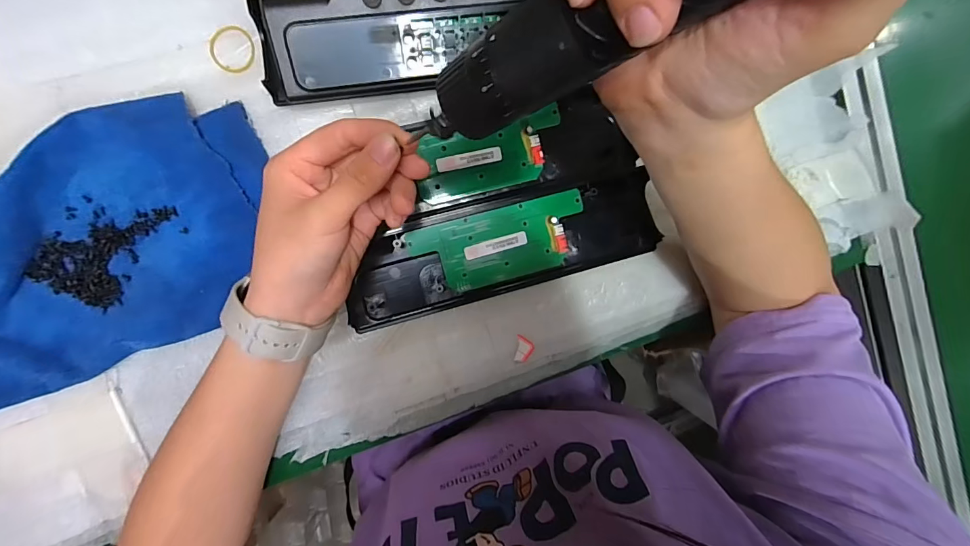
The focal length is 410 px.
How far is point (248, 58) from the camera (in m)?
0.285
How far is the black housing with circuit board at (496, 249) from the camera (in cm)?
32.0
